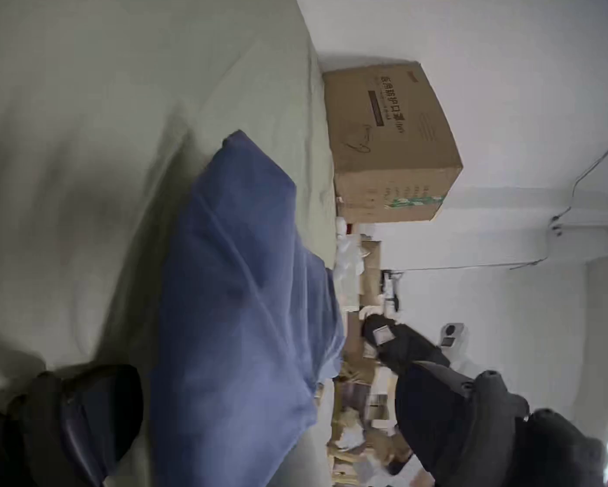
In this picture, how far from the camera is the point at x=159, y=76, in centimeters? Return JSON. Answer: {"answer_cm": 8.2}
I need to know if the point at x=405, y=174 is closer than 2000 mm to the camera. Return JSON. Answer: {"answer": true}
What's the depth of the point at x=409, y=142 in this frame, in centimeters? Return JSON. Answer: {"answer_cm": 83.1}
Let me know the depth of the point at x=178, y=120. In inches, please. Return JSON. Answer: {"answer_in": 3.8}
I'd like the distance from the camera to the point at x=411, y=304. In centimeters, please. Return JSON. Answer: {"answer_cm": 252.4}
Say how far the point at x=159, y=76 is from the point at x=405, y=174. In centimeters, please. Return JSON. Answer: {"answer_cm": 88.9}
